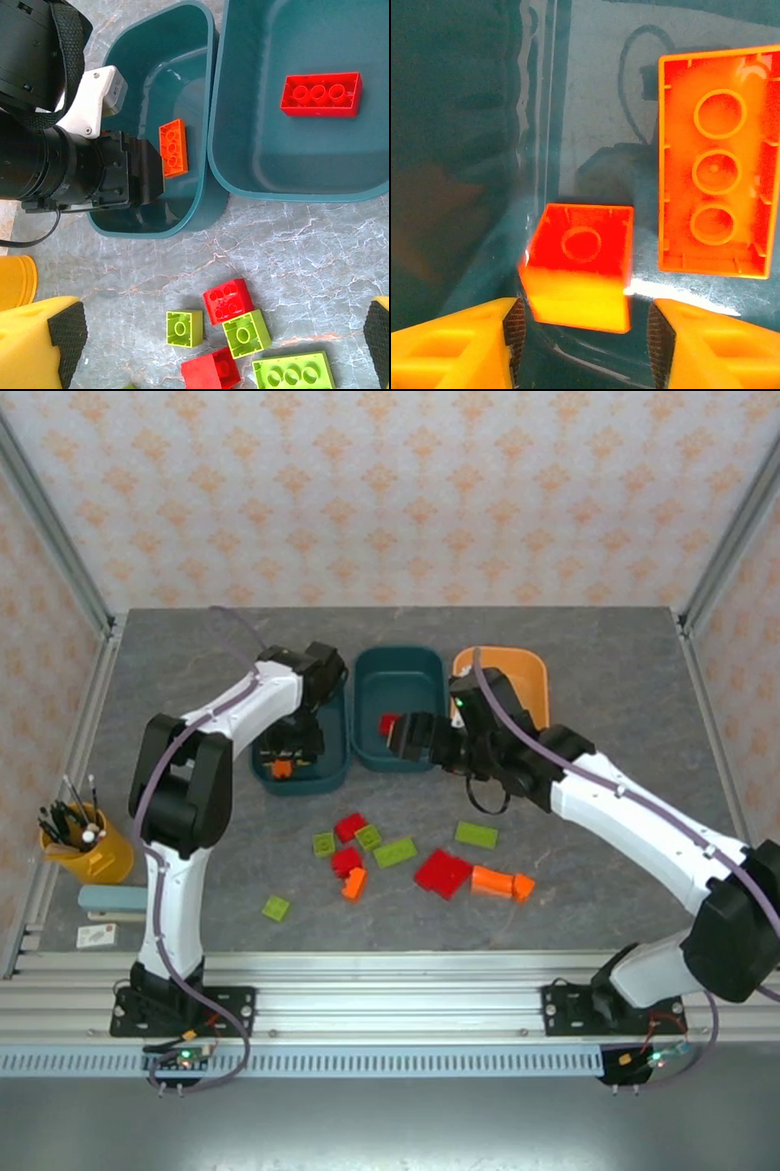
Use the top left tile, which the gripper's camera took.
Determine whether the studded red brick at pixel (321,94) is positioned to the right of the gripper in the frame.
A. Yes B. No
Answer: A
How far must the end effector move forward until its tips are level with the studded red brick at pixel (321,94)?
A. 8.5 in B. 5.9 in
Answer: A
